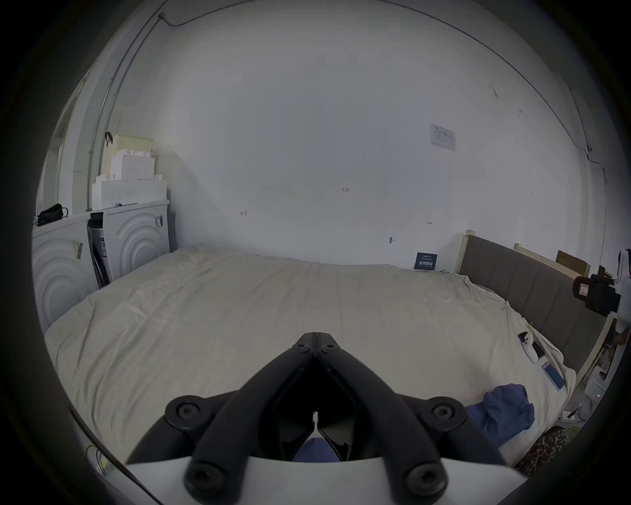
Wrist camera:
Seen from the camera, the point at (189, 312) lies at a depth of 502 millimetres.
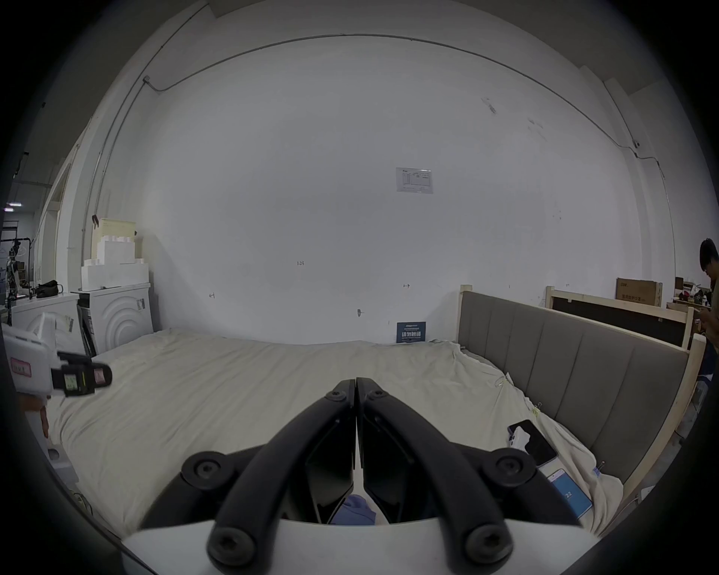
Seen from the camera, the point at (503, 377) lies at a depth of 614 millimetres.
